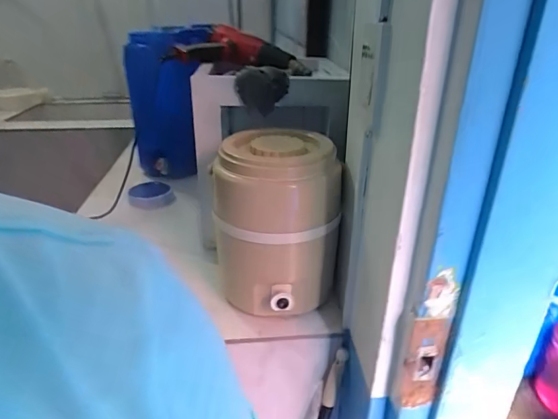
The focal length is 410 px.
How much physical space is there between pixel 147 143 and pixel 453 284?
100.7cm

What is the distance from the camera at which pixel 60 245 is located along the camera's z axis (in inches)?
6.40

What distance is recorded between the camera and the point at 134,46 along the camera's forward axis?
1.164m

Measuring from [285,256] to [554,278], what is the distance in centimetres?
34.2

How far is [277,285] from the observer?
0.662 m

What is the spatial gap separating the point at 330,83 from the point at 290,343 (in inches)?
18.09

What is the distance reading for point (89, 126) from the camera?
6.598 ft

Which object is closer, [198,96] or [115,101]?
[198,96]

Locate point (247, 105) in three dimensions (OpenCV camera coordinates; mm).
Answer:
(-59, -195, 769)

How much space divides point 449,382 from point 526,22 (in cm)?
39.8

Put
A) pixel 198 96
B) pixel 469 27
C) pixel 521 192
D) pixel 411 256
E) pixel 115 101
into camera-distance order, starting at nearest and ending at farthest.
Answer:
pixel 469 27 < pixel 521 192 < pixel 411 256 < pixel 198 96 < pixel 115 101

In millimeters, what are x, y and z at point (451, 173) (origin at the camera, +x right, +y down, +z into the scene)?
(166, -35, 396)

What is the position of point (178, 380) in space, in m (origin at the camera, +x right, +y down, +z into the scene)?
(-0.041, 0.069, 0.165)

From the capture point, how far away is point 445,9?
339 millimetres

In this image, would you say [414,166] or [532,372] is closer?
[414,166]

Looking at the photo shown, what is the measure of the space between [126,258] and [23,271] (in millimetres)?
39

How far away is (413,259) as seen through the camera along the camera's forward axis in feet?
1.478

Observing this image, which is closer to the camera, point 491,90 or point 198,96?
point 491,90

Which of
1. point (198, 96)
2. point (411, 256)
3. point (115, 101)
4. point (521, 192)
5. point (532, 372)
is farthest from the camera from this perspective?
point (115, 101)

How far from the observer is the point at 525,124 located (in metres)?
0.351

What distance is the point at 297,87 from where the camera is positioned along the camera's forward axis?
754mm

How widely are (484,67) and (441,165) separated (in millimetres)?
95

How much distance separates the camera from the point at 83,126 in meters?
2.030
